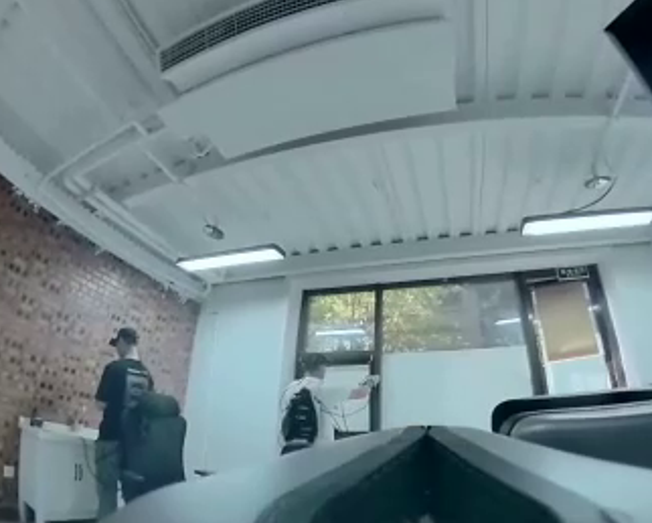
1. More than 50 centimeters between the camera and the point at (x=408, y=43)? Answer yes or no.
Yes.
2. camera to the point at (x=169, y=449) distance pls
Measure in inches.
83.4 inches.
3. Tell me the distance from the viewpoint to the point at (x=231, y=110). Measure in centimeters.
It's about 169.8 centimeters away.
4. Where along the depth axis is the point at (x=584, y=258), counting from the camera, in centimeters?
The camera is 256.1 centimeters from the point at (x=584, y=258).
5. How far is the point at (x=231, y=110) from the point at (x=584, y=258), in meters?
approx 3.511 meters
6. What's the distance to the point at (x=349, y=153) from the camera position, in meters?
Estimated at 2.320 meters.
